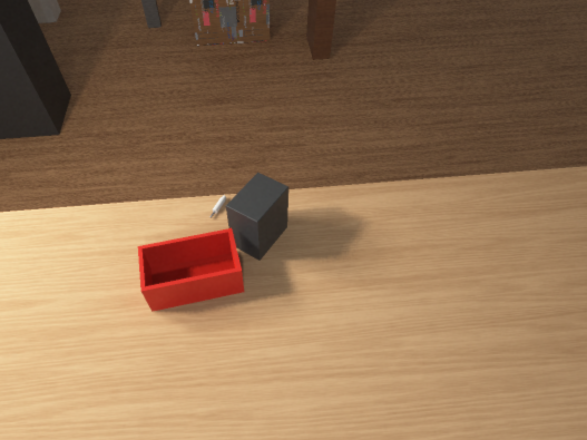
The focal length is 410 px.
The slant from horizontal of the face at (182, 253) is 90°.
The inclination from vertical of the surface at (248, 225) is 0°.
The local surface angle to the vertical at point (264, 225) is 0°.
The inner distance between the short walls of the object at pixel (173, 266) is 0.117 metres.
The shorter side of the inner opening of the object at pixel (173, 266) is 0.060 metres.
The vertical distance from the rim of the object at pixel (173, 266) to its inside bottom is 0.050 metres.
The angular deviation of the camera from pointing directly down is 40°.
